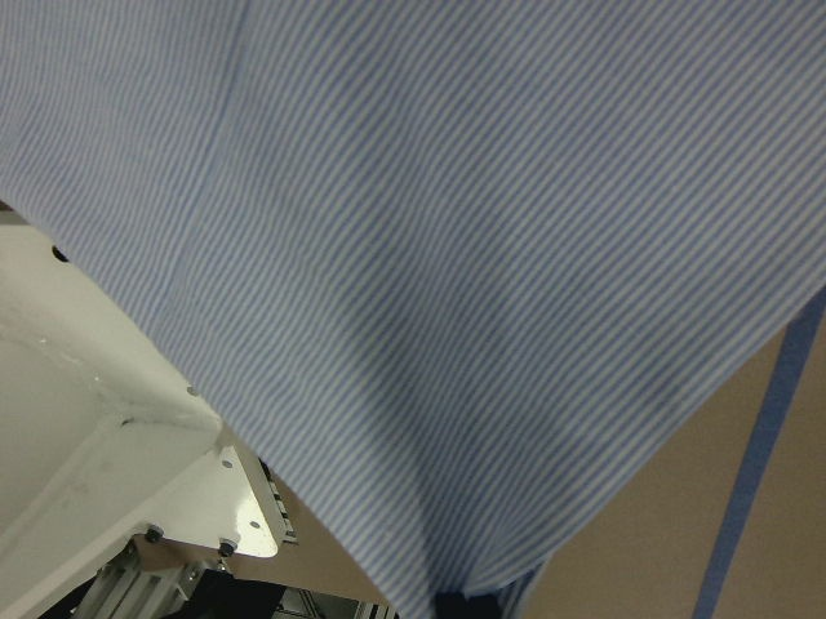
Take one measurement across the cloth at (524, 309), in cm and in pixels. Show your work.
Real size ≈ 18.8 cm
Opposite edges: (125, 309), (798, 309)
Size in pixels = 798 − 125 = 673 px
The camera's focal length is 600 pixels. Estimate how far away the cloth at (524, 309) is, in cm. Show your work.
Depth = focal length × real size / size in pixels = 600 × 18.8 / 673 = 16.8 cm
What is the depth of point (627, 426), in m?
0.15
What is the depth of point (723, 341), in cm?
14.9
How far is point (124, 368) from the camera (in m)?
0.33
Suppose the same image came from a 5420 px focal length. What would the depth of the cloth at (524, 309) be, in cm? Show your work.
Depth = focal length × real size / size in pixels = 5420 × 18.8 / 673 = 151.4 cm
